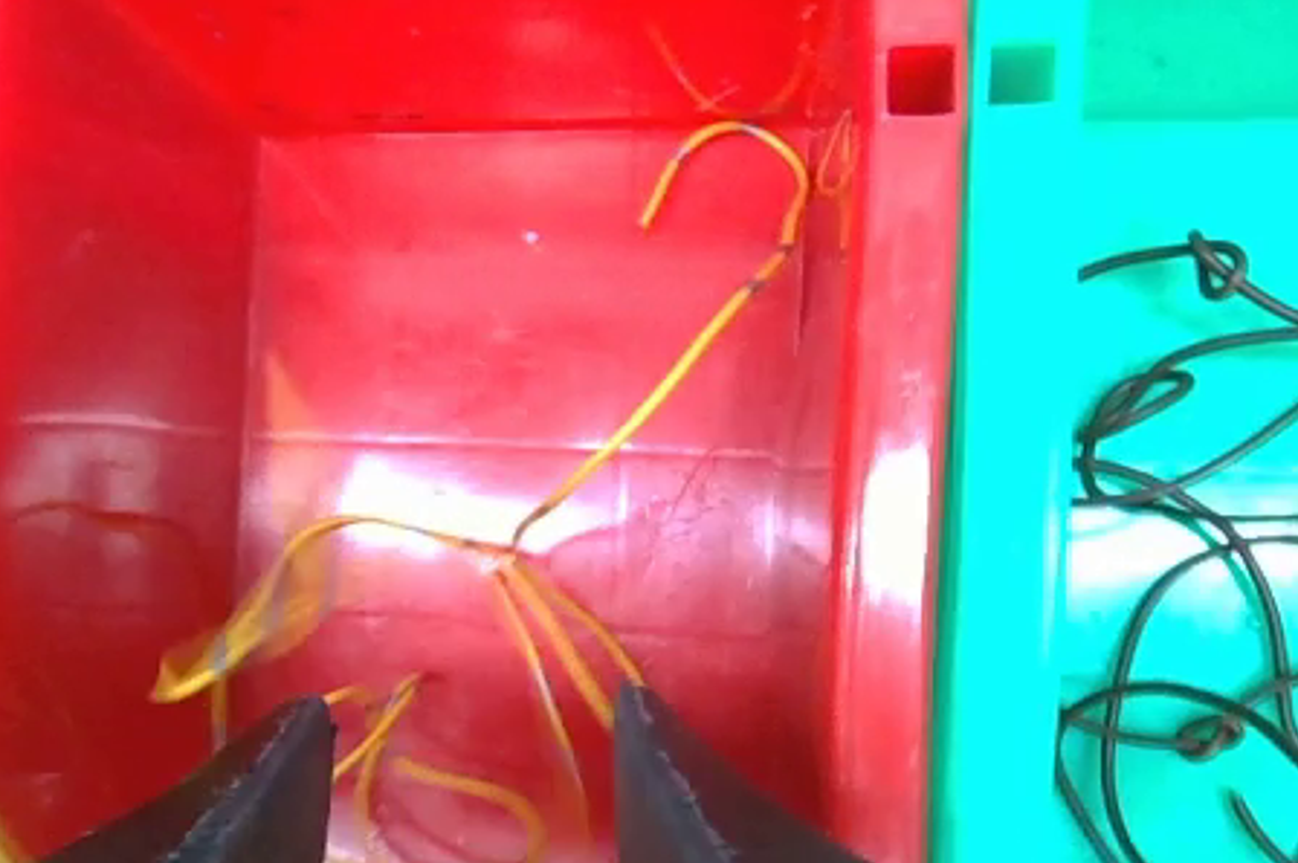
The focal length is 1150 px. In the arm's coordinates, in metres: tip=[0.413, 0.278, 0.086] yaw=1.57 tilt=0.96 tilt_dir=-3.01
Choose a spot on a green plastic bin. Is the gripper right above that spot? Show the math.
Green plastic bin: pixel (1203, 44)
Spot straight below the gripper: (539, 705)
Offset right in the picture ≈ 0.101 m
Offset up in the picture ≈ 0.091 m
Picture right, in the arm's axes = (cos(yaw), sin(yaw)) = (cos(1.57), sin(1.57)) = (0.001, 1.000)
Picture up, in the arm's axes = (-sin(yaw), cos(yaw)) = (-1.000, 0.001)
Move = offset right × picture right + offset up × picture up = 0.101 × (0.001, 1.000) + 0.091 × (-1.000, 0.001) = (-0.091, 0.101) m
New position = tip + move = (0.413, 0.278) + (-0.091, 0.101) = (0.322, 0.379) m
Length of the move = √((-0.091)² + 0.101²) = 0.136 m
Lined up (within 0.02 m)? 0.136 ≥ 0.02, so no
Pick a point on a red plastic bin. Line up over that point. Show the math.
Red plastic bin: pixel (294, 152)
Spot straight below the gripper: (539, 705)
Offset right in the picture ≈ -0.041 m
Offset up in the picture ≈ 0.100 m
Picture right, in the arm's axes = (cos(yaw), sin(yaw)) = (cos(1.57), sin(1.57)) = (0.001, 1.000)
Picture up, in the arm's axes = (-sin(yaw), cos(yaw)) = (-1.000, 0.001)
Move = offset right × picture right + offset up × picture up = -0.041 × (0.001, 1.000) + 0.100 × (-1.000, 0.001) = (-0.100, -0.041) m
New position = tip + move = (0.413, 0.278) + (-0.100, -0.041) = (0.313, 0.237) m
Length of the move = √((-0.100)² + (-0.041)²) = 0.108 m
Lined up before moving (within 0.02 m)? 0.108 ≥ 0.02, so no
